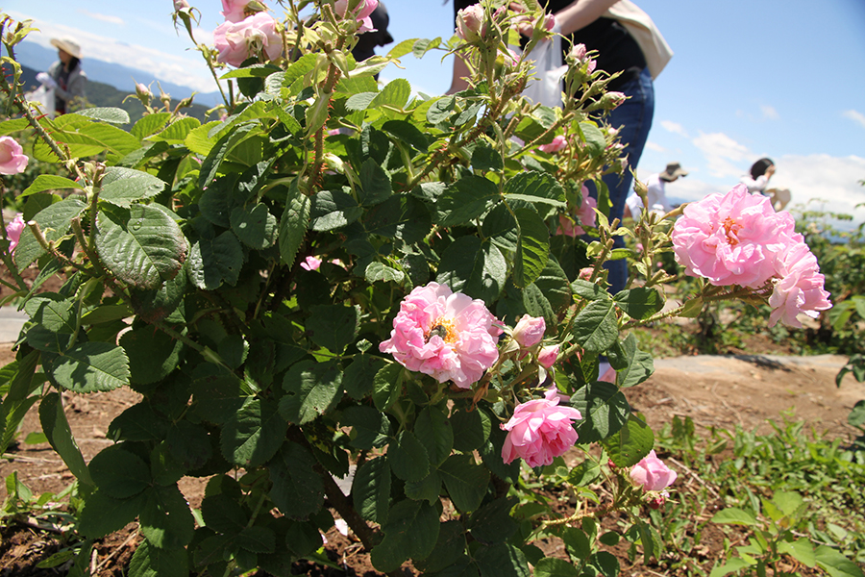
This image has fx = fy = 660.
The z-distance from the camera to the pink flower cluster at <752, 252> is 40.5 cm.
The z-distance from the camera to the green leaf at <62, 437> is 41.5 cm.
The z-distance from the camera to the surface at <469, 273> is 42.0 cm.
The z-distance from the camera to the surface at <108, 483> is 43.7 cm.
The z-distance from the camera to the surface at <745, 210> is 41.2 cm.
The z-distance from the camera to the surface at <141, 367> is 43.5 cm.
